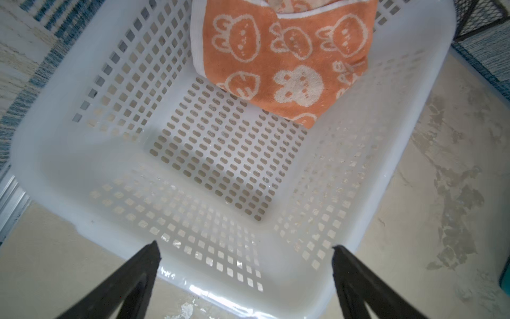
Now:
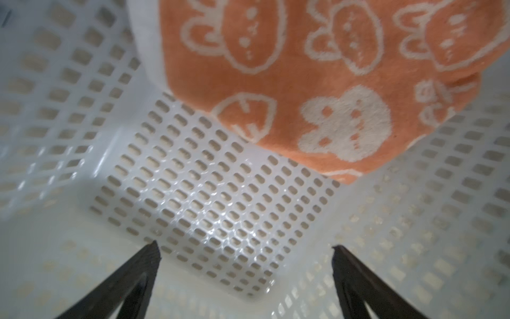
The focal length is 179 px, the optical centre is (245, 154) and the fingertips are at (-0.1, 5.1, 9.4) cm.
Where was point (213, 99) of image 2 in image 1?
[226, 74]
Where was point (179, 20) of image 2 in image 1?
[211, 35]
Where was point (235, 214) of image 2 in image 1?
[241, 153]
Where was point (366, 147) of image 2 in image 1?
[312, 97]
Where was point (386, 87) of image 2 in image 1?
[317, 65]
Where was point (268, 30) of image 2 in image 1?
[251, 41]
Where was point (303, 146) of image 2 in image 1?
[277, 98]
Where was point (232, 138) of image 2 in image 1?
[236, 104]
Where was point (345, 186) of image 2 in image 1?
[310, 131]
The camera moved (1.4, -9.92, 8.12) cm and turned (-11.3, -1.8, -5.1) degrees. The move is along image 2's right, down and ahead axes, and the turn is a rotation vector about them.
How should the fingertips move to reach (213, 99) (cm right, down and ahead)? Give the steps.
Match in image 1: (226, 74)
Lens distortion: small, but non-square pixels can throw off triangulation
Depth by eye: about 11.2 cm
Right of the camera: about -2.0 cm
Down from the camera: about -3.2 cm
From the fingertips = (right, down, depth) - fingertips = (-2.0, -3.2, 11.2) - (-0.1, 5.1, 9.4) = (-1.9, -8.3, 1.8) cm
Is that point where the fingertips would close? no
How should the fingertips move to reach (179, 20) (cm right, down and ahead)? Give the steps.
Match in image 1: (211, 35)
Lens distortion: small
With the camera's turn undone = (211, 35) rotated by (11.3, 1.8, 5.1) degrees = (226, -27)
Shift in x = 226 - 179 = 47 px
Pixels from centre = 226 - 245 = -19 px
Depth = (focal length * move right - pixels from centre * move ahead) / shift = (179 * 1.4 - (-19) * 8.12) / 47 = (250.6 - (-154.28)) / 47 = 404.88 / 47 = 8.6 cm
Right of the camera: about -3.1 cm
Down from the camera: about -6.0 cm
From the fingertips = (right, down, depth) - fingertips = (-3.1, -6.0, 8.6) - (-0.1, 5.1, 9.4) = (-3.0, -11.1, -0.8) cm
Is that point where the fingertips would close? no
